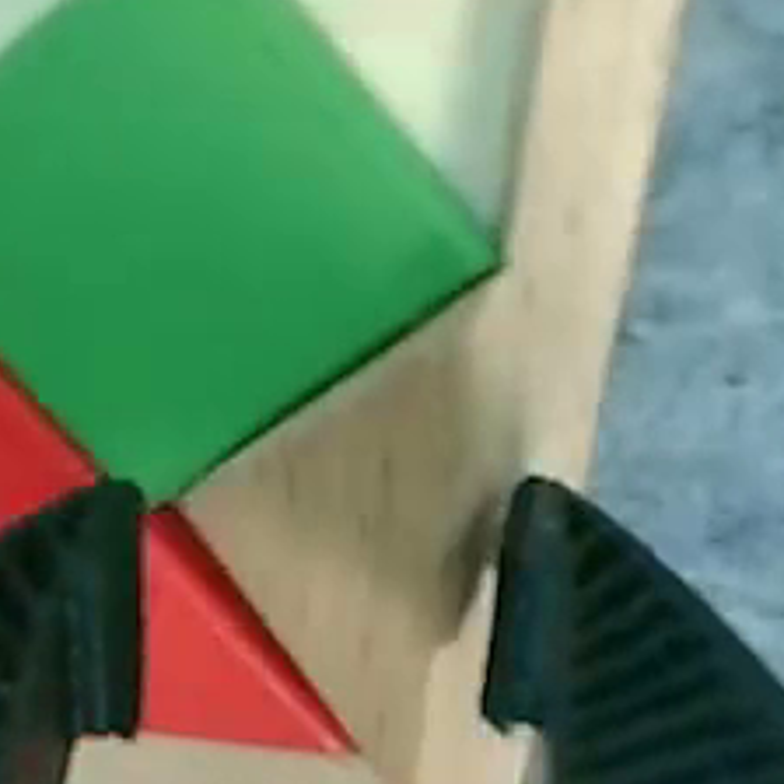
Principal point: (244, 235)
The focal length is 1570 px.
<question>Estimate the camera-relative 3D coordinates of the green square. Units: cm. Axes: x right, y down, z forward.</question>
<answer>(-0.6, -0.3, 11.5)</answer>
